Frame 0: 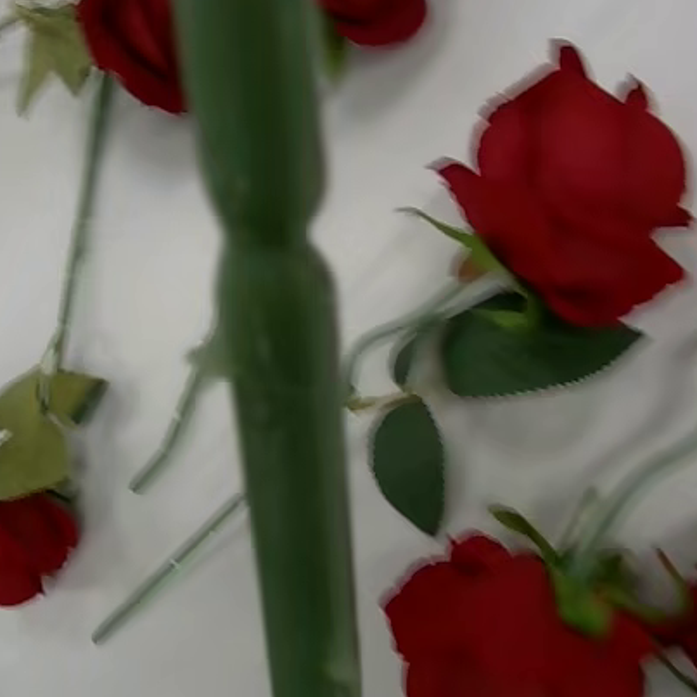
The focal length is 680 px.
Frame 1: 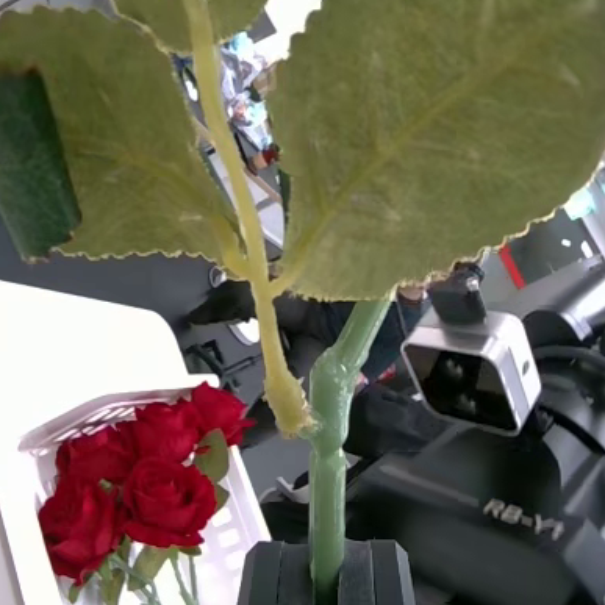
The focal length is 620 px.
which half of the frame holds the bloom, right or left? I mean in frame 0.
Right
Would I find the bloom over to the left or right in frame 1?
Left
